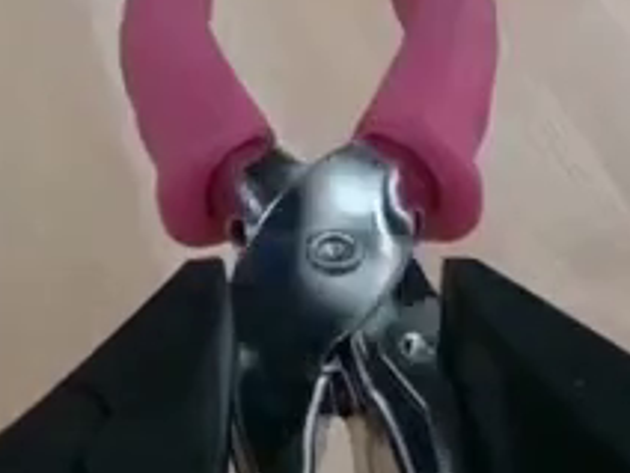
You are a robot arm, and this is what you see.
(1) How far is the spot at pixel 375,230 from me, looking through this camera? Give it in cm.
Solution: Its depth is about 10.9 cm.
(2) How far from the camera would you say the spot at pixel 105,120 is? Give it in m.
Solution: The spot at pixel 105,120 sits about 0.255 m away.
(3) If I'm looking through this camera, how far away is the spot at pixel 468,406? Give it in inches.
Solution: It's about 3.7 in away.
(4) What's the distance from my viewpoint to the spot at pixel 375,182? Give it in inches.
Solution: The camera is 4.5 in from the spot at pixel 375,182.
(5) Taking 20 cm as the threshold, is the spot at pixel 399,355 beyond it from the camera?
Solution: no
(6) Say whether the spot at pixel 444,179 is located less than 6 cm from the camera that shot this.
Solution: no
